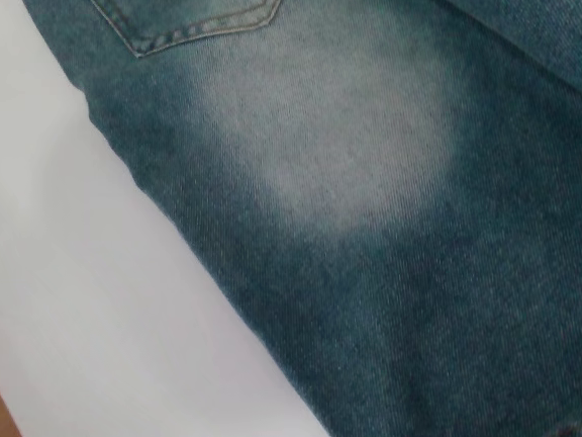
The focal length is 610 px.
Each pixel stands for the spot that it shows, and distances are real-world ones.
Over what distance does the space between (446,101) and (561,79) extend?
3.4cm

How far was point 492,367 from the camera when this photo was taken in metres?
0.172

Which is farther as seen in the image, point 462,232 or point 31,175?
point 31,175

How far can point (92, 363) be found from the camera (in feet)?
0.726

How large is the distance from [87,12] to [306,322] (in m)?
0.170

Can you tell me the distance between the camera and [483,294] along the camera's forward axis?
0.178 metres

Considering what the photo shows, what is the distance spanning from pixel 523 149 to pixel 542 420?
0.078 metres

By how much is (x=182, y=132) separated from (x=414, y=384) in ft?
0.407

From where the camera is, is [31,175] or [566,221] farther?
[31,175]

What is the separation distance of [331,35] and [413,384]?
0.408 feet

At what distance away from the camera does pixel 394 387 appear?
0.586ft

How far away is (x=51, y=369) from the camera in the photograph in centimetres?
22.7

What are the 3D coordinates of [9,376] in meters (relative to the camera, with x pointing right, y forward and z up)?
(-0.107, 0.234, -0.060)

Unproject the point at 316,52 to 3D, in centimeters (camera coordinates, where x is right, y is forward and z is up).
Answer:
(0.9, 22.3, 6.0)

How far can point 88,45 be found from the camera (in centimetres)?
26.5

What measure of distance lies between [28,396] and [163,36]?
0.148 m

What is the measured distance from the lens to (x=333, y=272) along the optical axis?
19.6 cm

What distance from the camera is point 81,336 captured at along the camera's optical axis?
8.94 inches

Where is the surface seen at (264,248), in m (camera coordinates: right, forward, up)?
(-0.009, 0.207, -0.010)

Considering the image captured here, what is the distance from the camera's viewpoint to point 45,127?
26.8cm
